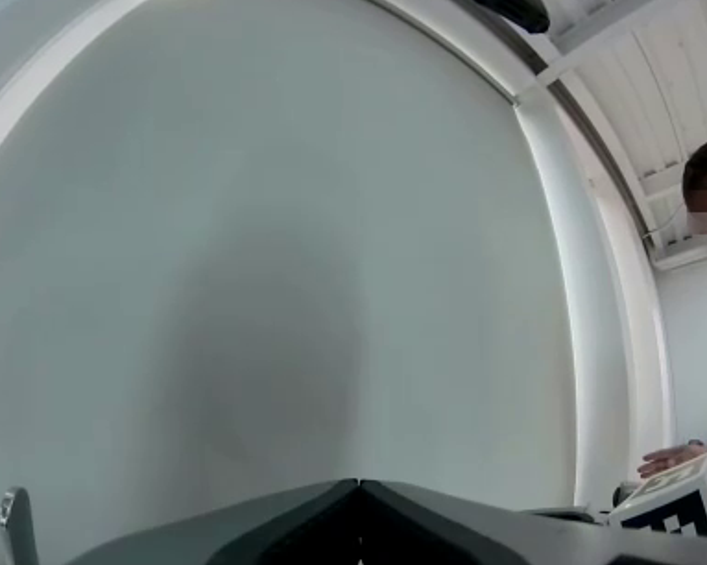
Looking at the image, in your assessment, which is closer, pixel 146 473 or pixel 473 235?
pixel 146 473

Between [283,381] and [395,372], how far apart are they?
0.578ft

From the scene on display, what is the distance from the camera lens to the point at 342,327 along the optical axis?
0.392 m

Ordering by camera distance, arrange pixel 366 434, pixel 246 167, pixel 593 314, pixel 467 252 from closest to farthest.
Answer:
pixel 366 434
pixel 246 167
pixel 467 252
pixel 593 314

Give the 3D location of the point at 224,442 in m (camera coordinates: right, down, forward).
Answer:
(-0.149, 0.174, 0.263)

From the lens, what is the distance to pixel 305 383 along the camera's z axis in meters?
0.335

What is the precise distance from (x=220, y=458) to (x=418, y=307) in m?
0.378

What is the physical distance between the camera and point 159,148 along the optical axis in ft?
1.167

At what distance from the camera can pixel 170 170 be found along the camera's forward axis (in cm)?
35.3

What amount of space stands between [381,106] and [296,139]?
0.301m

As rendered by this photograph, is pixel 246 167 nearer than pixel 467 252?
Yes

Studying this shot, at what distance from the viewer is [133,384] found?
0.799 ft

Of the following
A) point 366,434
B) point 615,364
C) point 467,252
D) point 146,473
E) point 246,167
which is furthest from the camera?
point 615,364

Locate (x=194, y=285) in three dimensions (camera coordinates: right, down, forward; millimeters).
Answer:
(-192, -2, 317)

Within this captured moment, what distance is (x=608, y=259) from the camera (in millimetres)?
871

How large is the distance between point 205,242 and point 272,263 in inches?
3.55

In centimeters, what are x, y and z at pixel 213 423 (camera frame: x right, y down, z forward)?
(-16.0, 15.2, 26.6)

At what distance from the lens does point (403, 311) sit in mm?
459

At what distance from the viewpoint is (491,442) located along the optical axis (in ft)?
1.539

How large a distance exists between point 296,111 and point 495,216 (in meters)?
0.576

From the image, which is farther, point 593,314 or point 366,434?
point 593,314

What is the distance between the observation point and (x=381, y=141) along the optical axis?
1.959 feet

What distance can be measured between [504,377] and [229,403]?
0.561m
